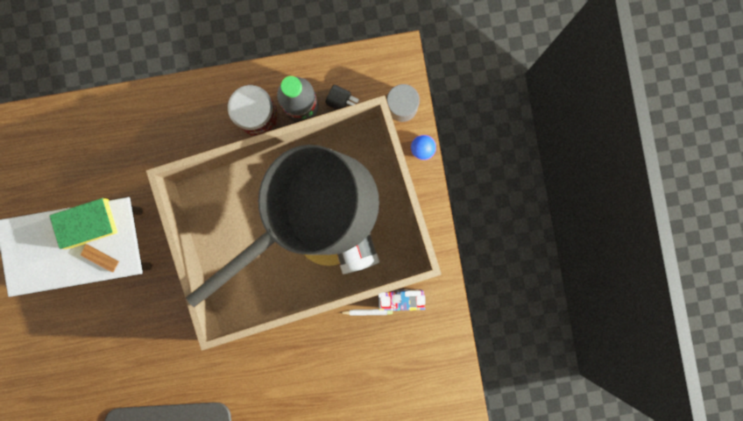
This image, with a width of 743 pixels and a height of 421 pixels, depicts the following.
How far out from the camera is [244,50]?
8.780 feet

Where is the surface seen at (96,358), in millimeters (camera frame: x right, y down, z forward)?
(-482, 259, 1811)

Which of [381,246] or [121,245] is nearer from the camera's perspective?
[121,245]

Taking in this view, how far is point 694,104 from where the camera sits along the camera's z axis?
8.753ft

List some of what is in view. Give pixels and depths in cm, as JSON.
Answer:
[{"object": "bottle", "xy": [297, 99], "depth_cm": 164.2}, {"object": "sponge", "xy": [83, 224], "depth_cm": 162.4}]

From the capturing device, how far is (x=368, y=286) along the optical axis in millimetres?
1812

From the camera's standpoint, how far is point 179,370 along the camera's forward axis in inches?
71.27

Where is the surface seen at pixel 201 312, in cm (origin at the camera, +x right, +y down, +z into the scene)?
(-27.7, 16.7, 168.8)

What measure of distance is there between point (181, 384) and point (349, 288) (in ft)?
1.11

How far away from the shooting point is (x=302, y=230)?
1.70m

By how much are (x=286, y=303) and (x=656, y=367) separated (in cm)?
67.3

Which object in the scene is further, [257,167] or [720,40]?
[720,40]

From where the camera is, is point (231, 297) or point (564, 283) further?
point (564, 283)

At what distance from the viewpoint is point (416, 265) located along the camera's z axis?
181.3cm

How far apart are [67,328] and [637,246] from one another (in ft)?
3.34

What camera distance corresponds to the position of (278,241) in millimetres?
1610

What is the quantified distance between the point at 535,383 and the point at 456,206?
1.626 feet

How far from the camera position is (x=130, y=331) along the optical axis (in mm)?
1813
